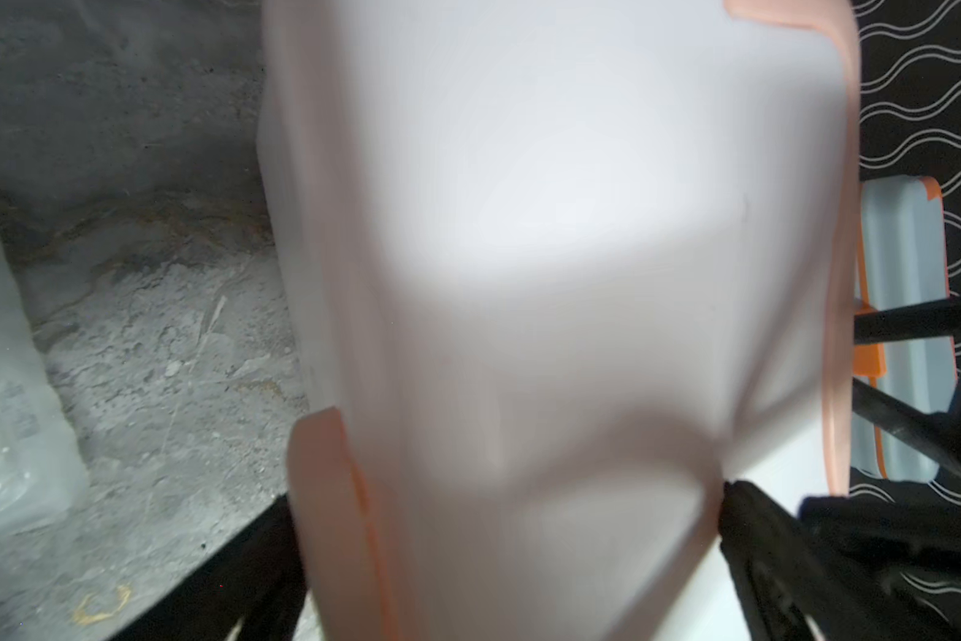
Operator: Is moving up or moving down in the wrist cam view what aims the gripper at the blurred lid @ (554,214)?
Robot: up
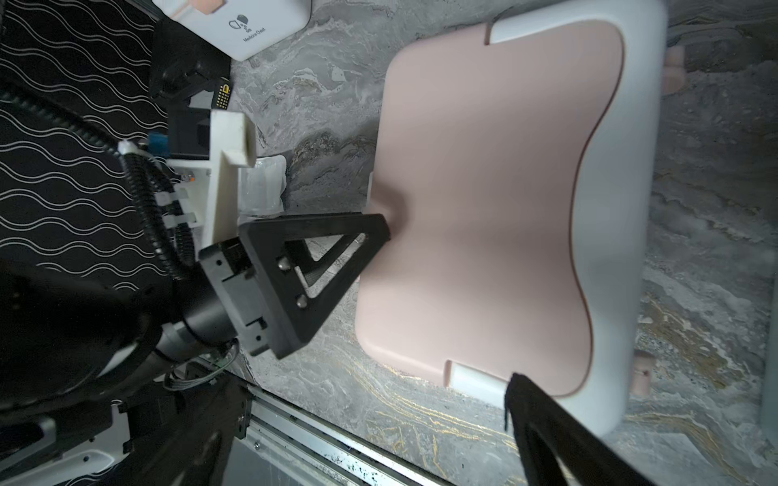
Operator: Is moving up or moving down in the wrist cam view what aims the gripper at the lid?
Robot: up
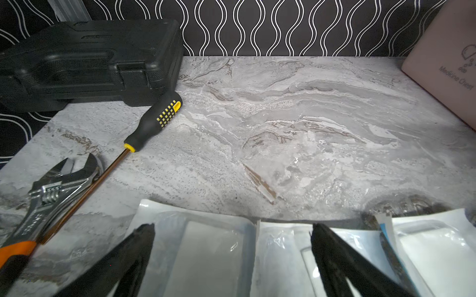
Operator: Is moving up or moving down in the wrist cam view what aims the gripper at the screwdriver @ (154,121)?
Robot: up
